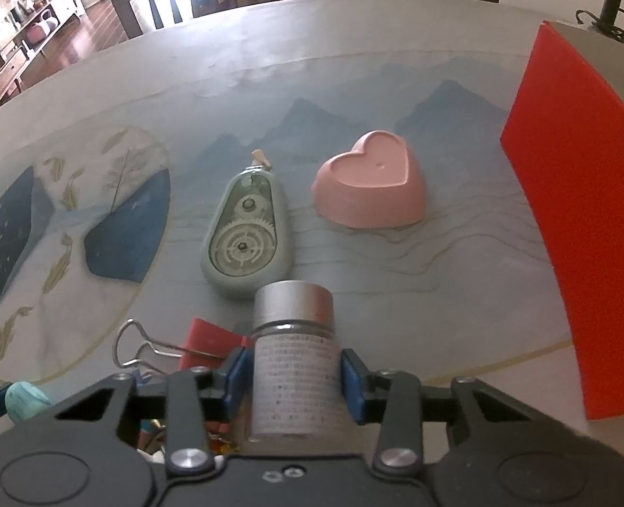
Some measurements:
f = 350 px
For the surface at (140, 53) and the surface at (392, 136), which is farther from the camera? Use a full sentence.
Of the surface at (140, 53) and the surface at (392, 136), the camera is farther from the surface at (140, 53).
how far apart the surface at (414, 119) and the surface at (138, 89)
(Unit: centimetres) Use a full sentence.
The real-world distance between the surface at (414, 119) and the surface at (138, 89) is approximately 26.9 centimeters.
Compare the depth of the surface at (414, 119) and the surface at (138, 89). Which is farther? Use a full sentence.
Checking the surface at (414, 119) against the surface at (138, 89), the farther from the camera turns out to be the surface at (138, 89).
Estimate how far from the lens the surface at (173, 438) is. (Unit: centimetres) Use a full sentence.
Along the camera's viewing axis, the surface at (173, 438) is 5.9 centimeters out.
